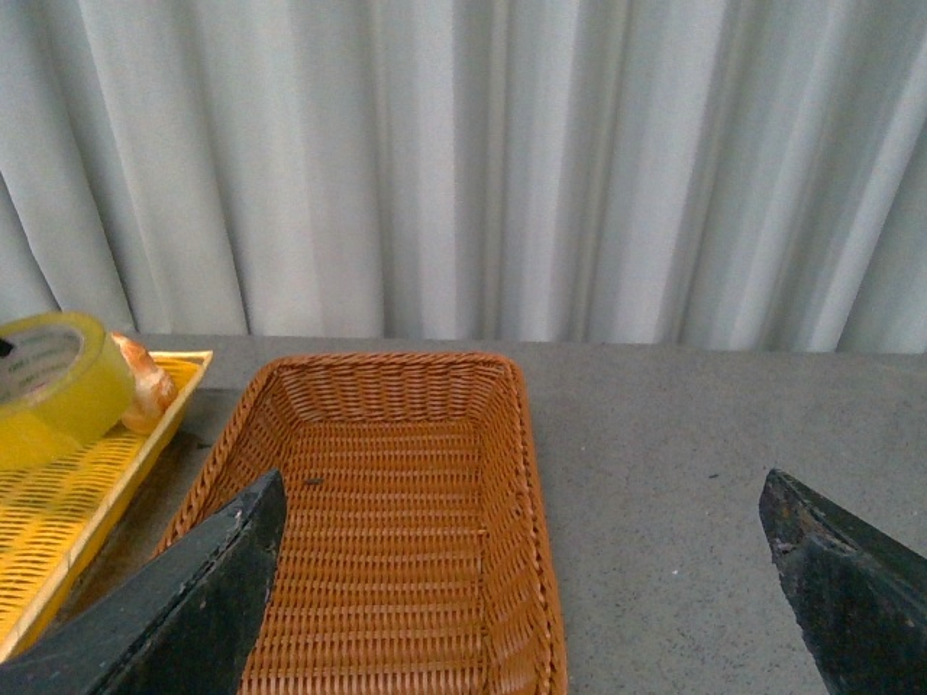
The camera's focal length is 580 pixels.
**Question:** In the camera's view, which direction should the gripper travel to get farther from the tape at pixel (58, 382), right or left?
Options: left | right
**Answer:** right

**Question:** If arms enter from the left and right edges of the photo and the nearer arm always does the grasp, should the left arm take the tape at pixel (58, 382)?
Options: yes | no
**Answer:** yes

